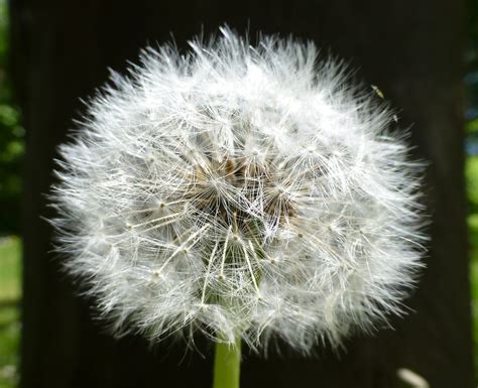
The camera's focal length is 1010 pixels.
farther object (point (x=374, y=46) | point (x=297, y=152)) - Point (x=374, y=46).
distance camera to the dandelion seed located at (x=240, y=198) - 12 cm.
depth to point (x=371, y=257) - 13 cm.
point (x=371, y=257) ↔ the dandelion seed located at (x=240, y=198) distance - 2 cm.
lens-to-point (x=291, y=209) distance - 12 cm.
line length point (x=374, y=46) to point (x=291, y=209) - 4 cm.
